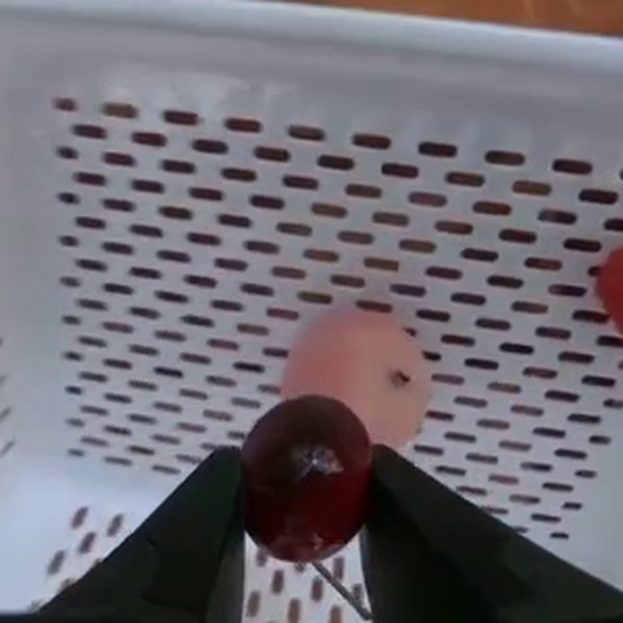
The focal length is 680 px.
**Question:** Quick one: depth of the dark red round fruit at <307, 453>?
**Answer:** approx. 3.6 in

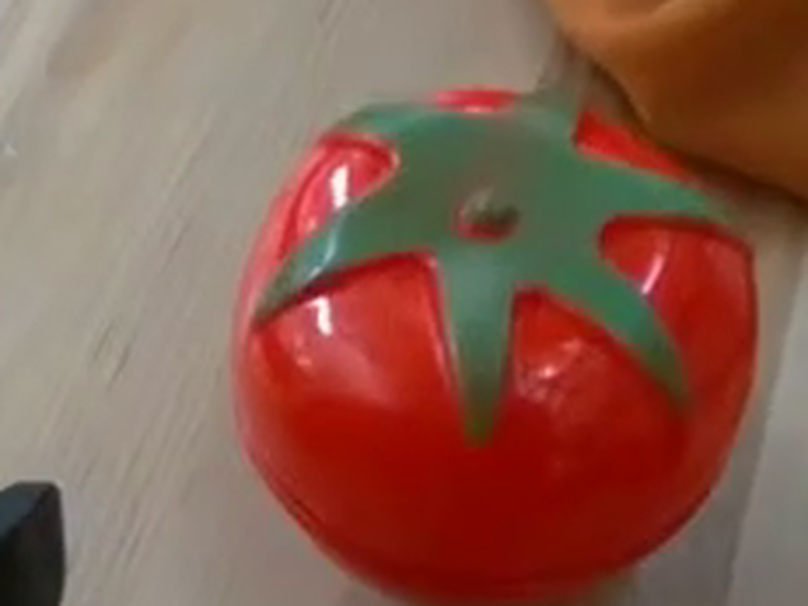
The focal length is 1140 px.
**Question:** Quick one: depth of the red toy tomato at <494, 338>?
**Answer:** approx. 3.9 in

